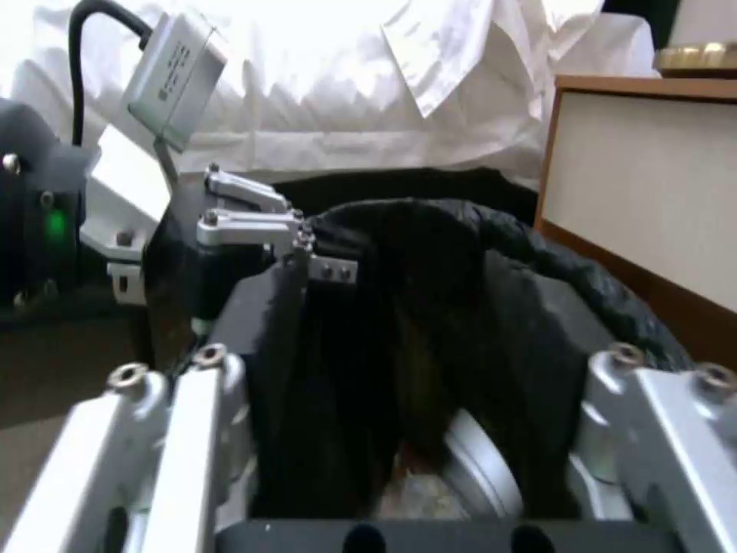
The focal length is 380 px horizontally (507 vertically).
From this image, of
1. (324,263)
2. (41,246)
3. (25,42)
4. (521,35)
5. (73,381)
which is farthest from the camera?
(73,381)

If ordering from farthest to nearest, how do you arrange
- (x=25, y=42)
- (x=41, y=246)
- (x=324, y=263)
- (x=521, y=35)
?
(x=521, y=35) > (x=25, y=42) > (x=324, y=263) > (x=41, y=246)

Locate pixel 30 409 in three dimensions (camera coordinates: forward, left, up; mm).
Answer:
(616, 566, -164)

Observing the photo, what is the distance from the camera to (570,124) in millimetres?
534

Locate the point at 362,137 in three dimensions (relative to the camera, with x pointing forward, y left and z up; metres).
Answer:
(0.518, 0.010, 0.147)

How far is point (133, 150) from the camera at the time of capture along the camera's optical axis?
0.161 metres

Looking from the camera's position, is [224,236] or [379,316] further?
[379,316]

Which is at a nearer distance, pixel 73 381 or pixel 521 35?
pixel 521 35

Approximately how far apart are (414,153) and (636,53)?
50.6 centimetres

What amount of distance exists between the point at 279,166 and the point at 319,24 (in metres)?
0.144

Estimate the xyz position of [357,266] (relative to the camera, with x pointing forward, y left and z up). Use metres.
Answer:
(0.214, 0.007, 0.005)

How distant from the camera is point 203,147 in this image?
0.468 m

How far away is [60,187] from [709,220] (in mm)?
534

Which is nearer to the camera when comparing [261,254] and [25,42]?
[261,254]

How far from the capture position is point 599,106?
487 mm

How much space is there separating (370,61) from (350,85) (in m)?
0.034

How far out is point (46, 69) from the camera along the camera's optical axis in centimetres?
37.0

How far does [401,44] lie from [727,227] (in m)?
0.376

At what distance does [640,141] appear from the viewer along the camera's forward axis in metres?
0.442

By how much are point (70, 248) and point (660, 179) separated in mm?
539

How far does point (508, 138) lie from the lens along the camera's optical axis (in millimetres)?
550

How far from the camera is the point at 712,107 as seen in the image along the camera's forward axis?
1.219 ft

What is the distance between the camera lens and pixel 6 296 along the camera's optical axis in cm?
15.0
